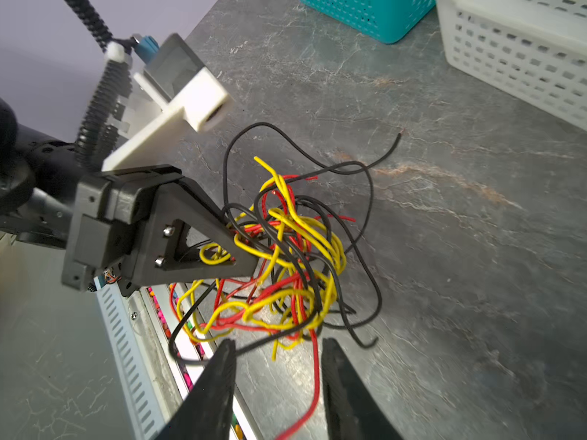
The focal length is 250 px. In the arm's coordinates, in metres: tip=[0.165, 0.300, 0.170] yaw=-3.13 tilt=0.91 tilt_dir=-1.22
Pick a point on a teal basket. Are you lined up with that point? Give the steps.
Teal basket: at (385, 19)
Spot straight below the gripper: (344, 329)
Gap right in the image ≈ 0.082 m
Gap up in the image ≈ 0.290 m
Image right, in the arm's axes = (cos(yaw), sin(yaw)) = (cos(-3.13), sin(-3.13)) = (-1.000, -0.012)
Image up, in the arm's axes = (-sin(yaw), cos(yaw)) = (0.012, -1.000)
Move = gap right × image right + gap up × image up = 0.082 × (-1.000, -0.012) + 0.290 × (0.012, -1.000) = (-0.079, -0.291) m
New position = tip + move = (0.165, 0.300) + (-0.079, -0.291) = (0.086, 0.009) m
Distance to move = √((-0.079)² + (-0.291)²) = 0.302 m
Lined up (within 0.02 m)? 0.302 ≥ 0.02, so no
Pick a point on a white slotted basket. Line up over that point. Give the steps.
White slotted basket: at (551, 37)
Spot straight below the gripper: (344, 329)
Gap right in the image ≈ 0.149 m
Gap up in the image ≈ 0.147 m
Image right, in the arm's axes = (cos(yaw), sin(yaw)) = (cos(-3.13), sin(-3.13)) = (-1.000, -0.012)
Image up, in the arm's axes = (-sin(yaw), cos(yaw)) = (0.012, -1.000)
Move = gap right × image right + gap up × image up = 0.149 × (-1.000, -0.012) + 0.147 × (0.012, -1.000) = (-0.147, -0.149) m
New position = tip + move = (0.165, 0.300) + (-0.147, -0.149) = (0.018, 0.151) m
Distance to move = √((-0.147)² + (-0.149)²) = 0.209 m
Lined up before moving (within 0.02 m)? 0.209 ≥ 0.02, so no
